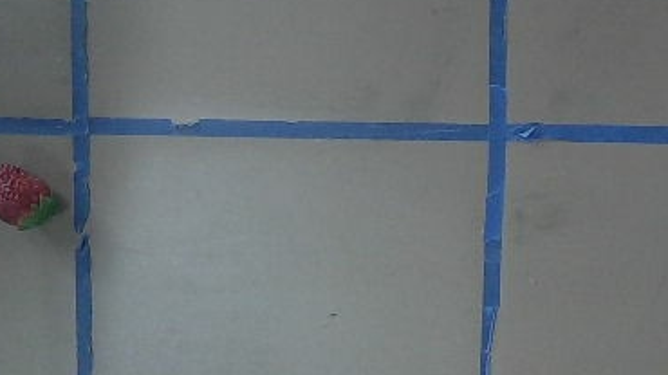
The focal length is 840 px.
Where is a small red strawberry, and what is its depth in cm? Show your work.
Location: (27, 204)
Edge pixels: (11, 223), (34, 176)
Size in the image = √((34 - 11)² + (223 - 176)²) = 52 px
True size ≈ 2.9 cm
Distance = focal length × true size / size in the image = 840 × 2.9 / 52 = 46.8 cm
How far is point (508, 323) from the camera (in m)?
0.49
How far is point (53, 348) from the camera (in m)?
0.51
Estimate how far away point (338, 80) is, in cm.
48.2
